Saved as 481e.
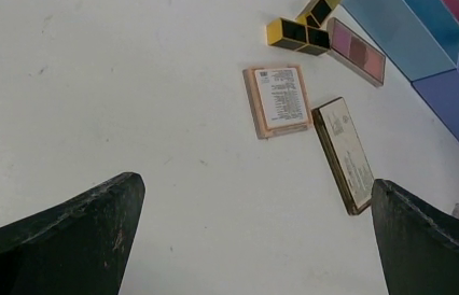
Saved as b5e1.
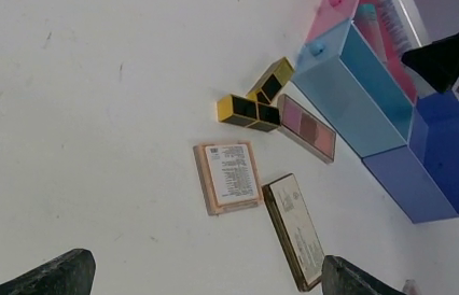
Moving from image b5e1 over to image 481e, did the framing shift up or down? down
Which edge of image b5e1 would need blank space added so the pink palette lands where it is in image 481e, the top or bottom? bottom
